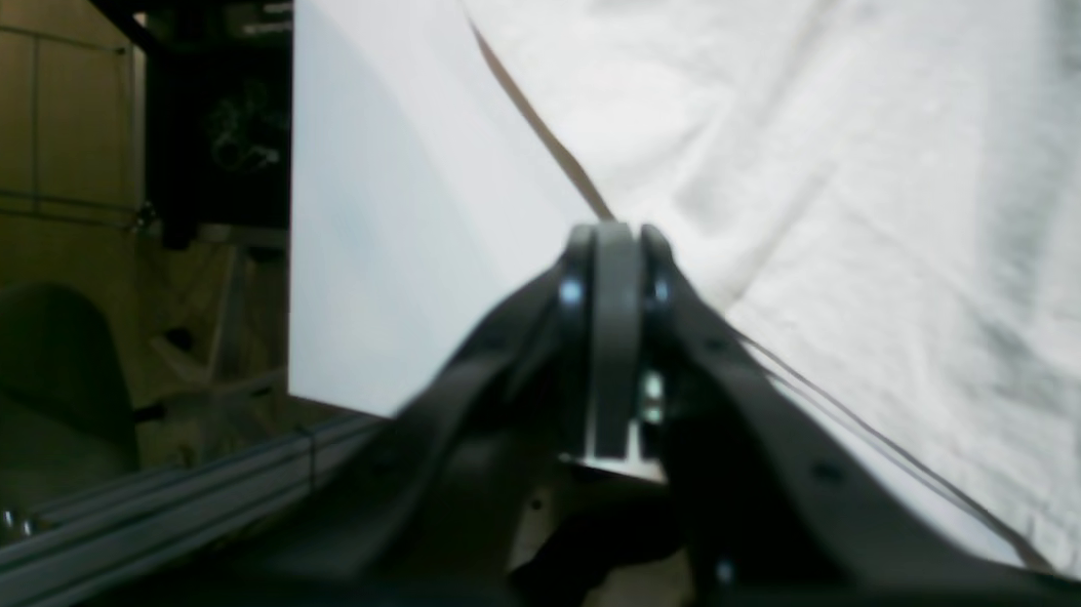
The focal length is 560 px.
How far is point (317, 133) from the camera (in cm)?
26.2
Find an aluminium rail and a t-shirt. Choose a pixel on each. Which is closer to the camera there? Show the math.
Aluminium rail: pixel (144, 524), depth: about 42.8 cm
T-shirt: pixel (861, 176), depth: about 17.0 cm
Comparison: 17.0 < 42.8
Closer to the camera: t-shirt
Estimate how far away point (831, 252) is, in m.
0.175
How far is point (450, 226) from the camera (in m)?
0.234
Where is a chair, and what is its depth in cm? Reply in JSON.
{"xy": [41, 381], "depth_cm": 76.1}
